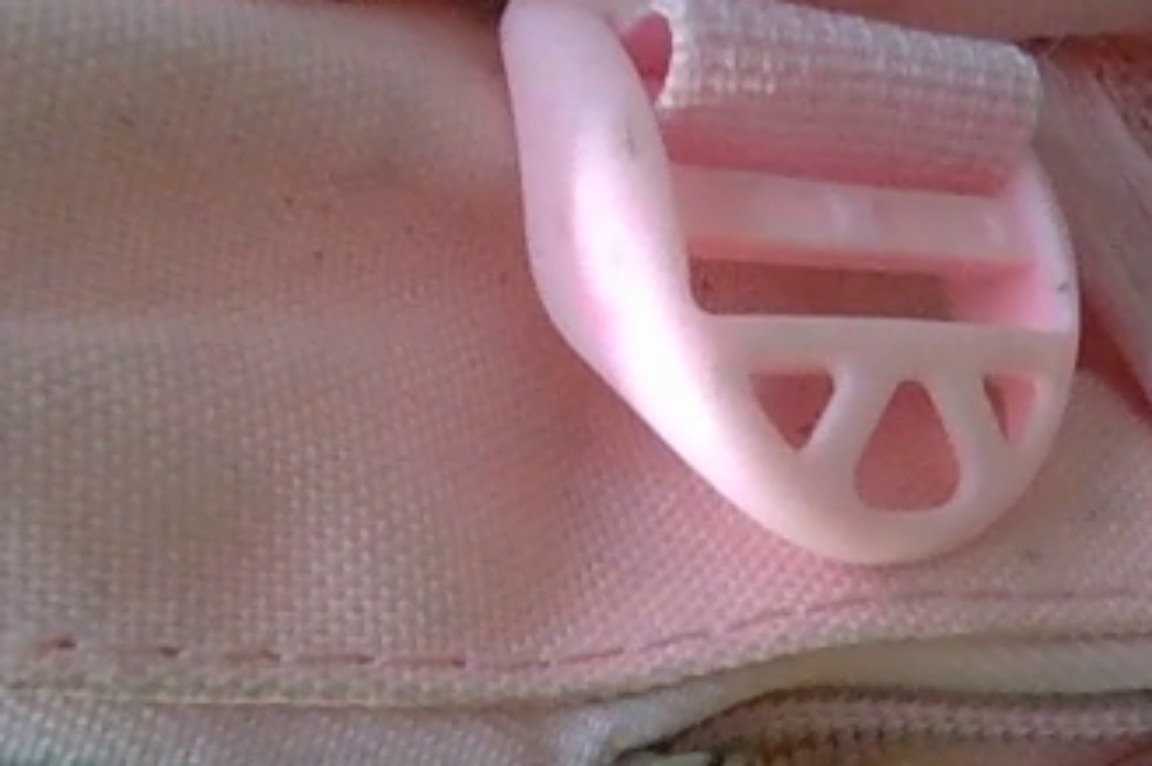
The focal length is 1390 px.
Question: Tell me how wide the pink buckle is.
Answer: roughly 0.037 m

Question: Tell me the distance from the viewpoint to the bag.
Answer: roughly 0.090 m

